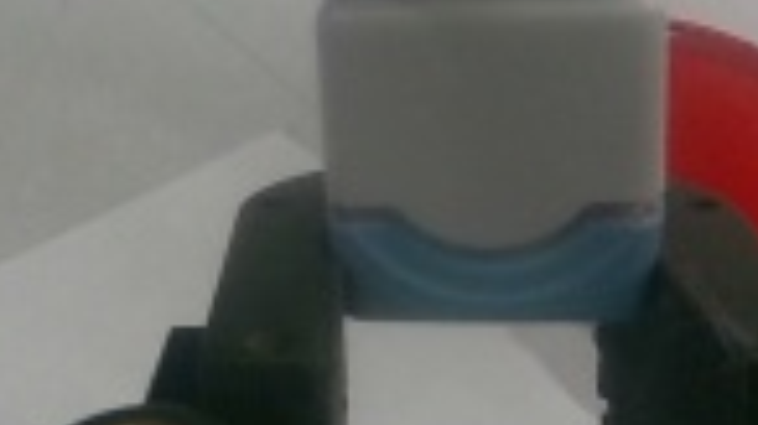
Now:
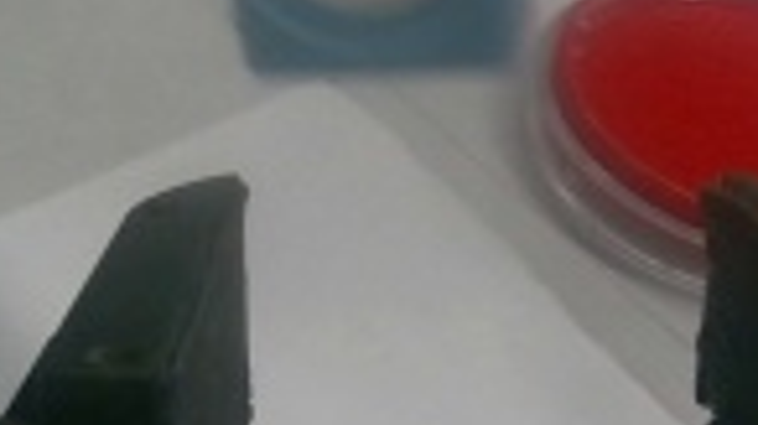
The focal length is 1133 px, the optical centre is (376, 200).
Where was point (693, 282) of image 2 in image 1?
hidden
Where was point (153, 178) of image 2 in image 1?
[105, 244]
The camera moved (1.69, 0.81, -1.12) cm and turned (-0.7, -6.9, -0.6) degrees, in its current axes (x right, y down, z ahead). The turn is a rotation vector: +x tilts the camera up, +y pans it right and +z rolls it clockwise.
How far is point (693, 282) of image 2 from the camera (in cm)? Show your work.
Match in image 1: hidden, so can't triangulate
Depth by eye ≈ 19.3 cm
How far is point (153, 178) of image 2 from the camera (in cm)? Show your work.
Match in image 1: (105, 244)
Lens distortion: small
Corrected for the turn = (105, 244) rotated by (0.7, 6.9, 0.6) degrees = (246, 227)
Parallax in x = 246 - 153 = 93 px
Pixels from centre = 246 - 376 = -130 px
Depth = (focal length × move right - pixels from centre × move ahead) / parallax = (1133 × 1.69 - (-130) × (-1.12)) / 93 = (1914.77 - 145.6) / 93 = 1769.17 / 93 = 19.0 cm
